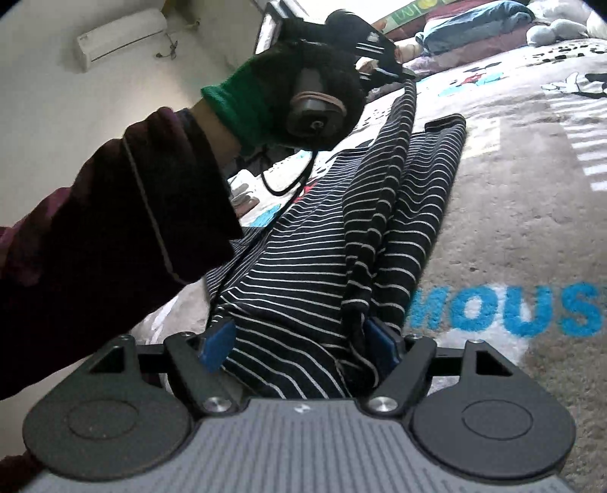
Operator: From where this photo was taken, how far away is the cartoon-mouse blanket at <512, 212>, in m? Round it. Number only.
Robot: 0.16
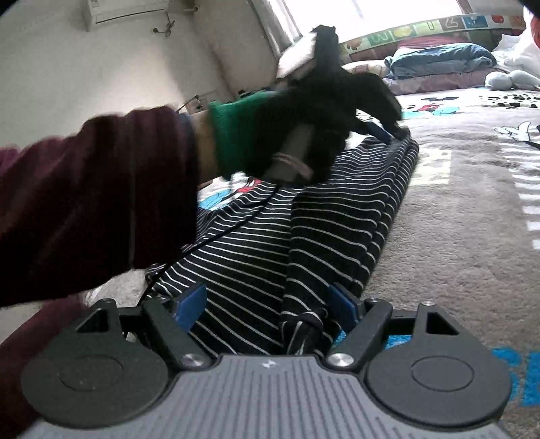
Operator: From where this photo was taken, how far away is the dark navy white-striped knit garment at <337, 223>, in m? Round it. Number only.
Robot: 0.19
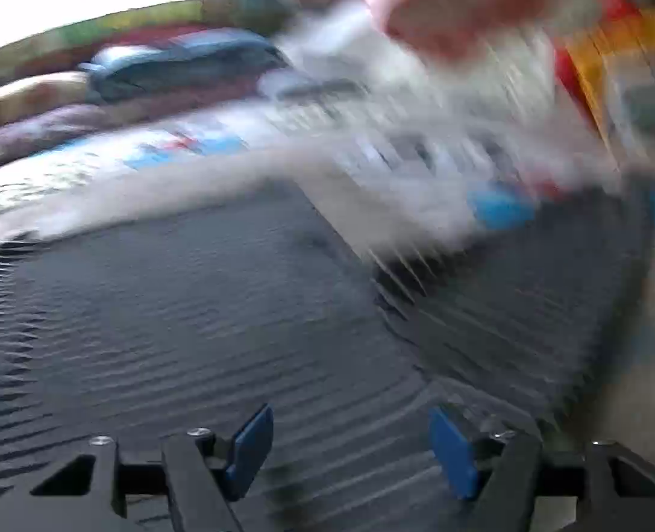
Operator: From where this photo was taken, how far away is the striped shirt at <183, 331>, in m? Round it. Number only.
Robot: 0.25
